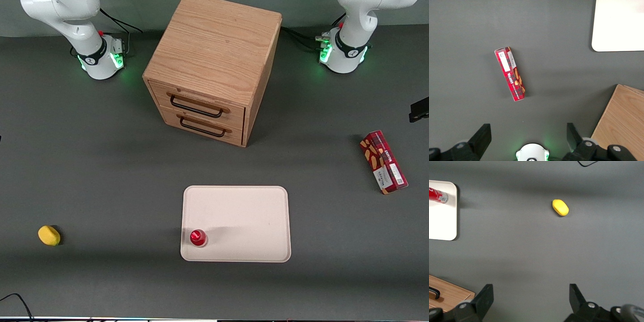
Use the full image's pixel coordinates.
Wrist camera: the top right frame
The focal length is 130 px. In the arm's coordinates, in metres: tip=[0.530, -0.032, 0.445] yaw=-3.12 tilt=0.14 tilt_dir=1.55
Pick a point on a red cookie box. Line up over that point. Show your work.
Red cookie box: at (510, 73)
Going straight down, the gripper lands at: (534, 64)
Gap right in the image ≈ -0.088 m
Gap up in the image ≈ -0.018 m
Image right, in the arm's axes = (cos(yaw), sin(yaw)) = (cos(-3.12), sin(-3.12)) = (-1.000, -0.022)
Image up, in the arm's axes = (-sin(yaw), cos(yaw)) = (0.022, -1.000)
Move = gap right × image right + gap up × image up = -0.088 × (-1.000, -0.022) + (-0.018) × (0.022, -1.000) = (0.088, 0.020) m
Target = tip + move = (0.530, -0.032) + (0.088, 0.020) = (0.618, -0.012) m
Distance to move = √(0.088² + 0.020²) = 0.090 m
Already lined up (within 0.02 m)? 0.090 ≥ 0.02, so no
